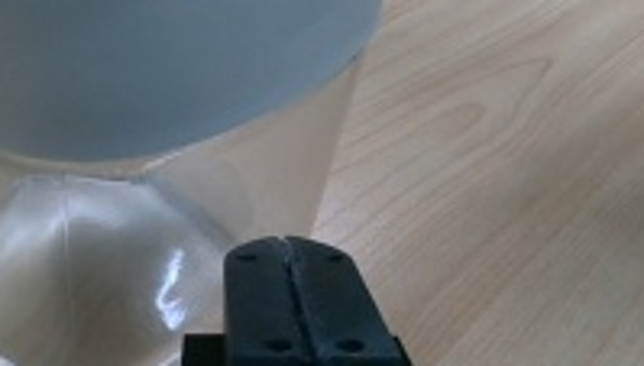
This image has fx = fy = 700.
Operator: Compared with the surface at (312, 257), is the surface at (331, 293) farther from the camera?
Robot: No.
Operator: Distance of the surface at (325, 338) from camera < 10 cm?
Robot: Yes.
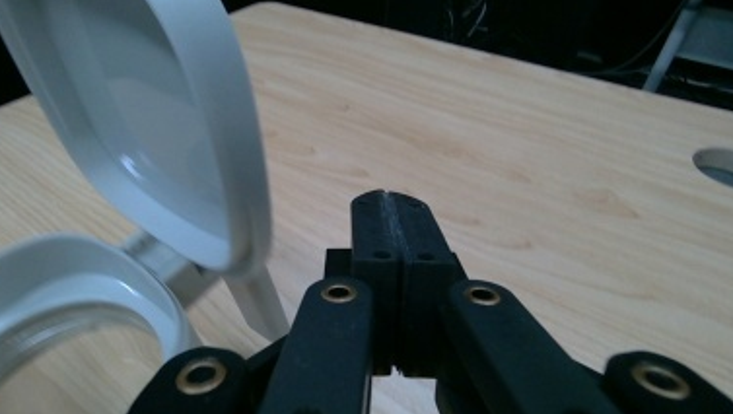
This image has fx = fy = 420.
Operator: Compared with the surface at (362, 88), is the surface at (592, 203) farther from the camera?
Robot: No.
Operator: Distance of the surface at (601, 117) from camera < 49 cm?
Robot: Yes.
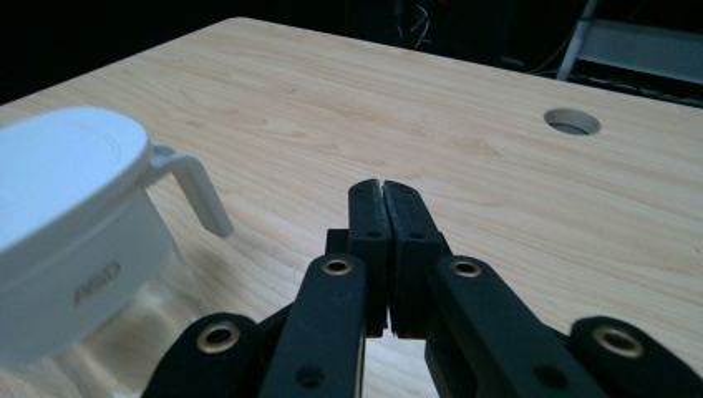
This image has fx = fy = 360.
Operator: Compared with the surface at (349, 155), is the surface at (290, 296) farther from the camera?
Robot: No.
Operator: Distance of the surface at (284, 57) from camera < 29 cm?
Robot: No.
